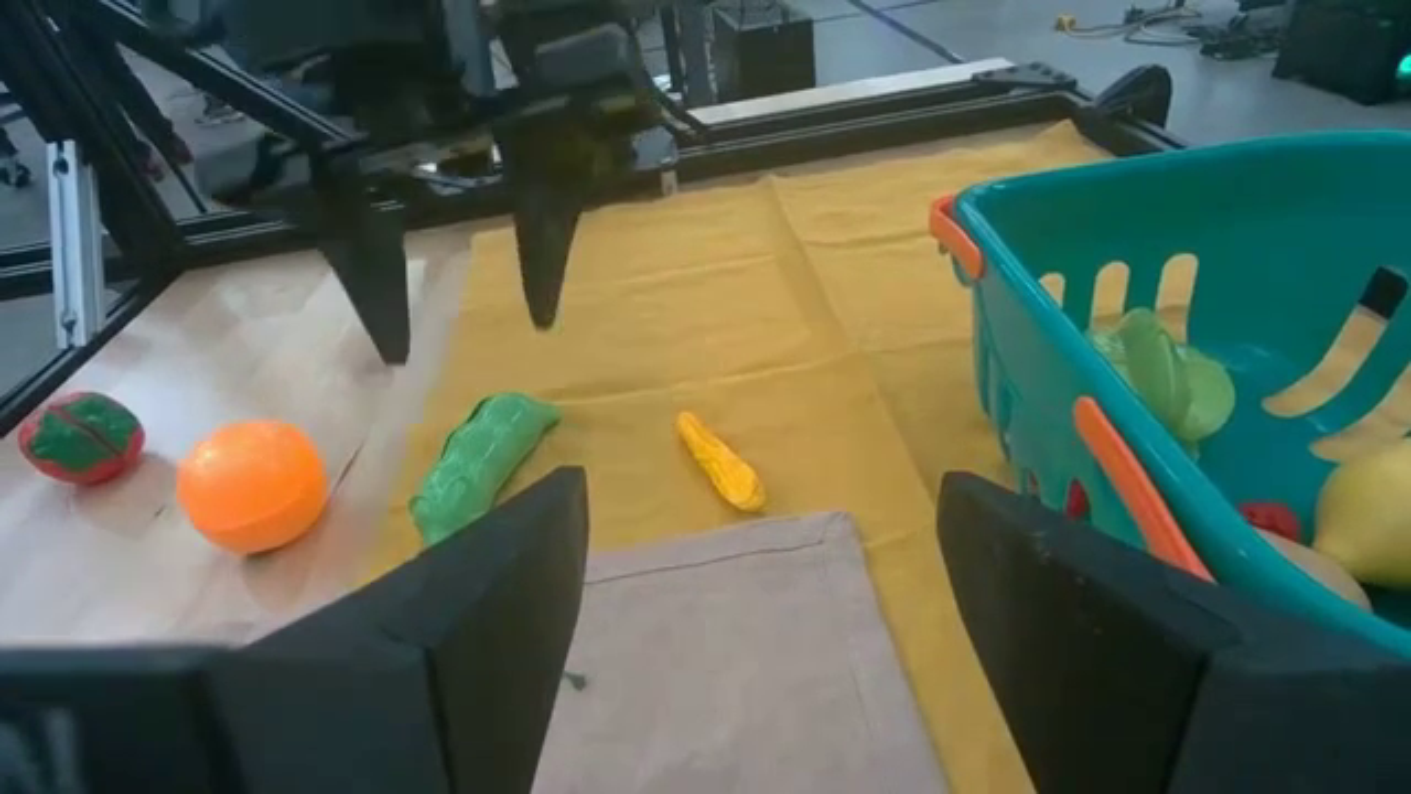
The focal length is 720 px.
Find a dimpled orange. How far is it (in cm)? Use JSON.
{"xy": [252, 481], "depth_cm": 28.4}
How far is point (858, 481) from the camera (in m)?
0.28
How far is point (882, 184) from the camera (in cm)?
49.6
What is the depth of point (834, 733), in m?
0.21
